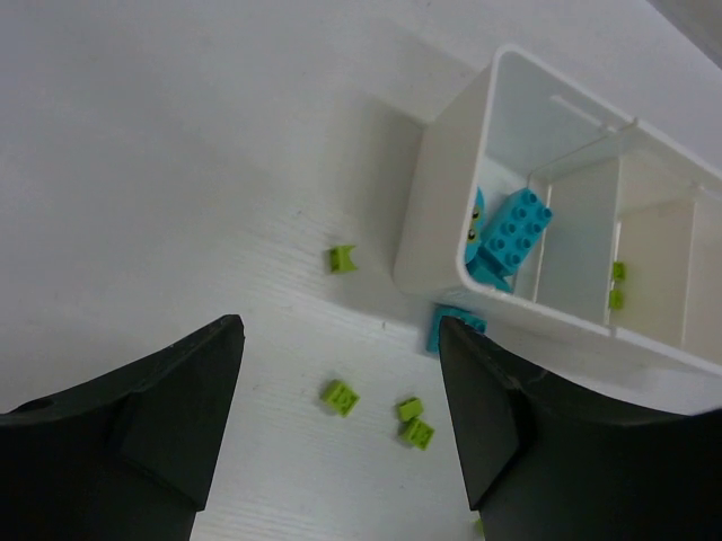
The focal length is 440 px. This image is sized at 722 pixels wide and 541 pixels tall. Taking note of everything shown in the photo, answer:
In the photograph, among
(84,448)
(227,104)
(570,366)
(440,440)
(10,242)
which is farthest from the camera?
(570,366)

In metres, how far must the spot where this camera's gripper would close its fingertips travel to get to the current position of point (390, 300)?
0.15

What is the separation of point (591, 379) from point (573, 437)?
1.193 feet

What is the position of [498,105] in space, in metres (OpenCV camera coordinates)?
(0.088, -0.112, 0.287)

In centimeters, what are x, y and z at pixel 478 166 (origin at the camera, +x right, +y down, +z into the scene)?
(5.8, -5.6, 22.4)

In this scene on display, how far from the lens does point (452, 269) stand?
0.718 ft

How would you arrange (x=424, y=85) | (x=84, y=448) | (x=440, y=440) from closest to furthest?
(x=84, y=448) < (x=440, y=440) < (x=424, y=85)

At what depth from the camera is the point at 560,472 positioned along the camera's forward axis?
0.06m

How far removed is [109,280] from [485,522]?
0.716ft

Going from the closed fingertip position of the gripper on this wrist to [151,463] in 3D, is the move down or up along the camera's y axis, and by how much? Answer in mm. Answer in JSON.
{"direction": "down", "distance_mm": 19}

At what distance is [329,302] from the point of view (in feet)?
0.93

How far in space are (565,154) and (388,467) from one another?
0.839 feet

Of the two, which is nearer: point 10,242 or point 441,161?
point 10,242

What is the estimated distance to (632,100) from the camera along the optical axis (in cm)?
43.2

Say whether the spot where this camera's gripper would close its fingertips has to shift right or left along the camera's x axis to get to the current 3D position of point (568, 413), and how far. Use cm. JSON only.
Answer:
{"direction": "right", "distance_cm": 3.7}

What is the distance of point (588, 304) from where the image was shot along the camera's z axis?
29.9 cm

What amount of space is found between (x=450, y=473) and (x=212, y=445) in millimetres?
234

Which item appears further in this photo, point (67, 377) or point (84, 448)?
point (67, 377)

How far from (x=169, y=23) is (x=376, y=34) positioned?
13.9cm

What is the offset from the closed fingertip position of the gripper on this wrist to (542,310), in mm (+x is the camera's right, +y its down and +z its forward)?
(101, 2, 85)

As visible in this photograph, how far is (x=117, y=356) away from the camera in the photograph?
0.23 metres

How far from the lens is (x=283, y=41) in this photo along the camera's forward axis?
286mm

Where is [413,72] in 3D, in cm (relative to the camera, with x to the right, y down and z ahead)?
(3.7, -15.2, 32.6)

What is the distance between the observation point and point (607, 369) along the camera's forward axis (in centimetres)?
38.3

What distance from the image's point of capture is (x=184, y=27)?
0.856 ft

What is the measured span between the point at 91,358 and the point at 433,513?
0.23 meters

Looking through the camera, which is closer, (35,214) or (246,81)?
(35,214)
